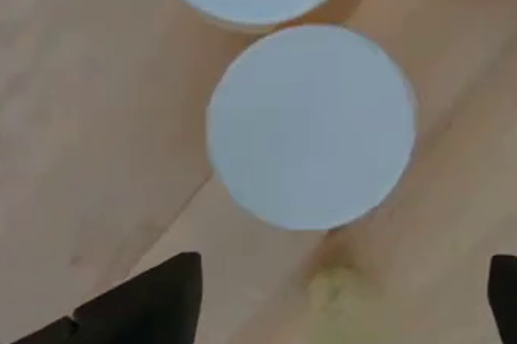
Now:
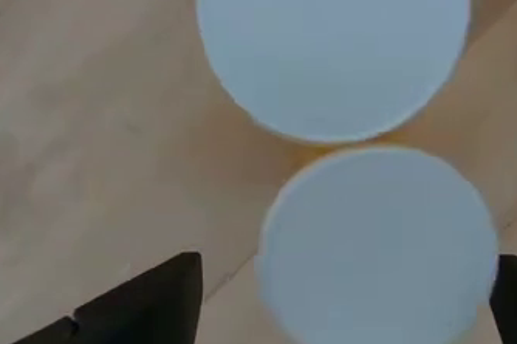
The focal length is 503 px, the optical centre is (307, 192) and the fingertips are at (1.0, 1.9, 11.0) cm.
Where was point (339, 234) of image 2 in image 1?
[280, 106]
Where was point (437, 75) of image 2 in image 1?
out of view
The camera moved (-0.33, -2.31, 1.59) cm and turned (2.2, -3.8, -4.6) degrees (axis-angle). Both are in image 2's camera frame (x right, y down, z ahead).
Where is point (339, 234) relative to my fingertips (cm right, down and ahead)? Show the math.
Match in image 1: (280, 106)
Lens distortion: small
With the camera's turn undone = (280, 106) rotated by (-2.2, 3.8, 4.6) degrees = (320, 125)
Parallax in y = 125 − 234 = -109 px
Pixels from centre = 125 − 192 = -67 px
Depth = (focal length × move down − pixels from centre × move ahead) / parallax = (503 × (-2.31) − (-67) × 1.59) / (-109) = (-1161.93 − (-106.53)) / (-109) = -1055.4 / (-109) = 9.7 cm
Right of the camera = (x − centre x) × depth / focal length = (339 − 307) × 9.7 / 503 = 0.6 cm
Down from the camera = (y − centre y) × depth / focal length = (234 − 192) × 9.7 / 503 = 0.8 cm
Offset = (right, down, depth) − fingertips = (0.6, 0.8, 9.7) − (1.0, 1.9, 11.0) = (-0.4, -1.1, -1.3) cm
Between the fingers? maybe
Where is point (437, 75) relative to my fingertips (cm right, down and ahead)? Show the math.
Match in image 1: out of view, so can't triangulate
Depth by eye ≈ 9.0 cm
Right of the camera = (x − centre x) × depth / focal length = (437 − 307) × 9.0 / 503 = 2.3 cm
Down from the camera = (y − centre y) × depth / focal length = (75 − 192) × 9.0 / 503 = -2.1 cm
Offset = (right, down, depth) − fingertips = (2.3, -2.1, 9.0) − (1.0, 1.9, 11.0) = (1.3, -4.0, -2.0) cm
Between the fingers? no
